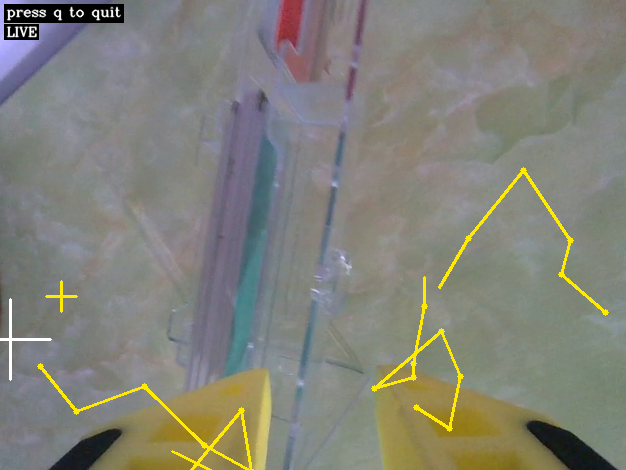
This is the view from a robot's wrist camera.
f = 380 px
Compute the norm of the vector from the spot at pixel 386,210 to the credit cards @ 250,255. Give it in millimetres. 77
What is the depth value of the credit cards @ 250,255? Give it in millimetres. 208
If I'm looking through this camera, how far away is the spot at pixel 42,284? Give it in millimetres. 265
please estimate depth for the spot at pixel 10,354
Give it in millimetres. 272
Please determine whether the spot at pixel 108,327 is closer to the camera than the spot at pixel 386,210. No
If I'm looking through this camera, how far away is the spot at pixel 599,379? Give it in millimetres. 150
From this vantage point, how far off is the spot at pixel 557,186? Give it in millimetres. 159
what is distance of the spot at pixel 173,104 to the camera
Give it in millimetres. 233
